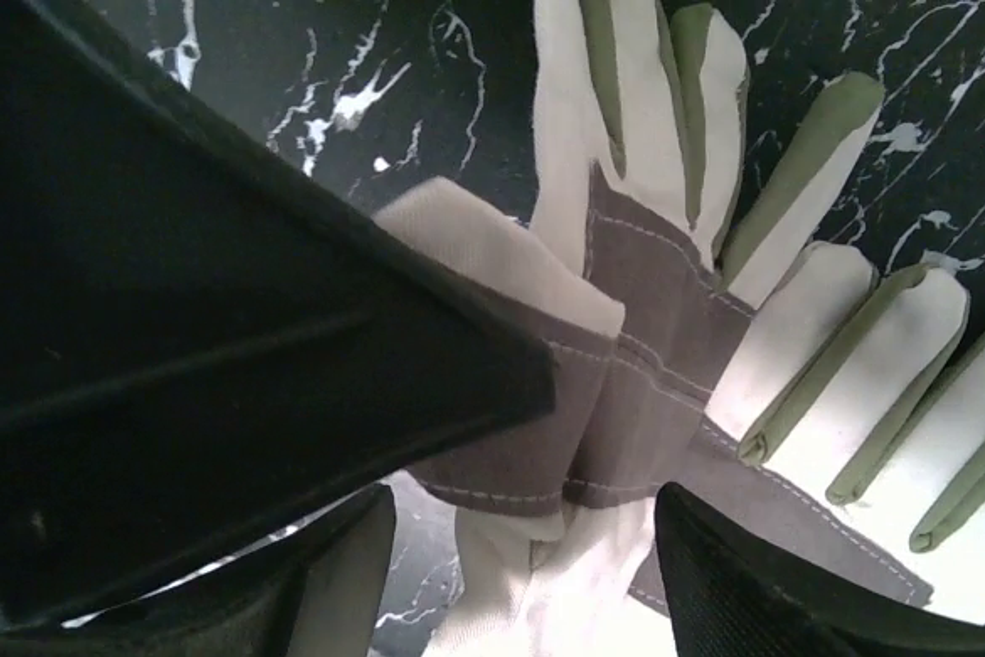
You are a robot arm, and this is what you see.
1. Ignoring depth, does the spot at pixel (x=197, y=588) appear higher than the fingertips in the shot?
no
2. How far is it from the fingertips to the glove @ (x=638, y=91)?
4.3 in
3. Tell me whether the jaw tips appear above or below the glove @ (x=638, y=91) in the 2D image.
below
